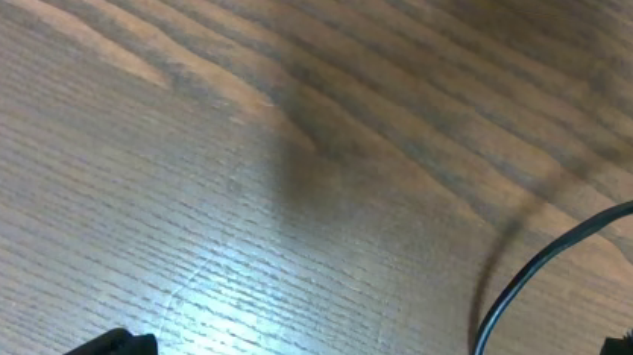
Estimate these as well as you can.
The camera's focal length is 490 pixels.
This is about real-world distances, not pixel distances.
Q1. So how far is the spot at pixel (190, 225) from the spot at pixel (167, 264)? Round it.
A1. approx. 2cm

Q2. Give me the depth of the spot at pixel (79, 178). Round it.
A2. approx. 20cm

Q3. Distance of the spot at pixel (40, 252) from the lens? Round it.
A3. approx. 20cm

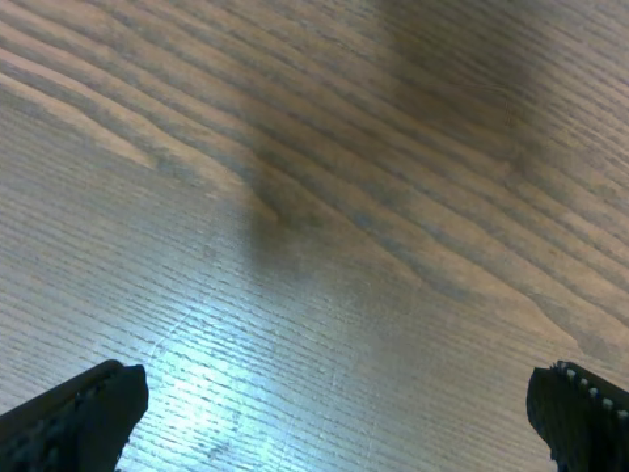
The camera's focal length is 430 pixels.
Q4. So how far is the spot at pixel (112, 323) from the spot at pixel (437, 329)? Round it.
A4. approx. 15cm

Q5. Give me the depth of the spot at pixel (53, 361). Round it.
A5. approx. 20cm

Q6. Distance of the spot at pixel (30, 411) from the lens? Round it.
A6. approx. 7cm

